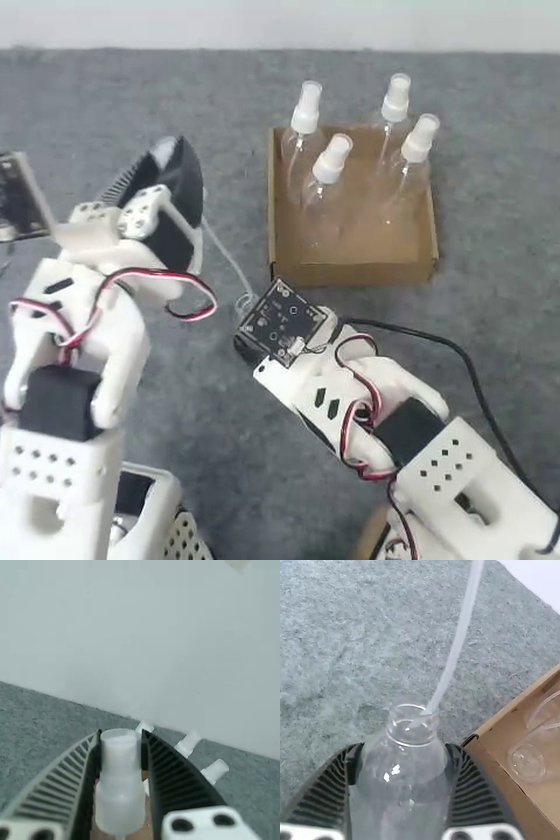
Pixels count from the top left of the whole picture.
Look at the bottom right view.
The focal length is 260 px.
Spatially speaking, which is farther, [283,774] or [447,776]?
[283,774]

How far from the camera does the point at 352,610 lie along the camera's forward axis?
0.330 metres

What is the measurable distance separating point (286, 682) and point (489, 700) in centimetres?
23.0

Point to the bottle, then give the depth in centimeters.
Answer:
[399,794], 12.2 centimeters

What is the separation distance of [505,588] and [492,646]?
14.9 cm

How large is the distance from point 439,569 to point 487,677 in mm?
203

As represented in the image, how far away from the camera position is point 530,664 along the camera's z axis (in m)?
0.378

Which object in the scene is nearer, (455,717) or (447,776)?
(447,776)

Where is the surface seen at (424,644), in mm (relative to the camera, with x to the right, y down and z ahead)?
(5, -69, 331)

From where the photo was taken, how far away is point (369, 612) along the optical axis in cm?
33.5

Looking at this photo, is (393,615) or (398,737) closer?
(398,737)

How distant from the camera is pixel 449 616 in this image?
1.230 feet

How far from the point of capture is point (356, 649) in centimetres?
30.1

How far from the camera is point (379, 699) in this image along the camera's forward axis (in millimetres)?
276

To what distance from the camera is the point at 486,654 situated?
0.372 metres

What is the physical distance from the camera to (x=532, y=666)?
0.378 metres

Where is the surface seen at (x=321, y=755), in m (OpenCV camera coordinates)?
(-0.088, 0.049, 0.234)

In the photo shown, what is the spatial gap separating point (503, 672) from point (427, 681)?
0.394 feet
